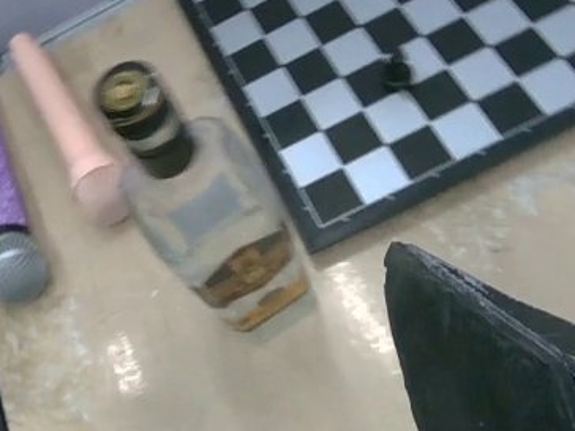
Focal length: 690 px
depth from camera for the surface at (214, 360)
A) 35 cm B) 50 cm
B) 50 cm
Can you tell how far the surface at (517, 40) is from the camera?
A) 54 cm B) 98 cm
A) 54 cm
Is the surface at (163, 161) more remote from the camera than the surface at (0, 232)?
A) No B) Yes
A) No
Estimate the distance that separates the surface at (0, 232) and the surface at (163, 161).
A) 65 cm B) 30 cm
B) 30 cm
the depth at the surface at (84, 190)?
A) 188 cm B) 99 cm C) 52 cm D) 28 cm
C) 52 cm
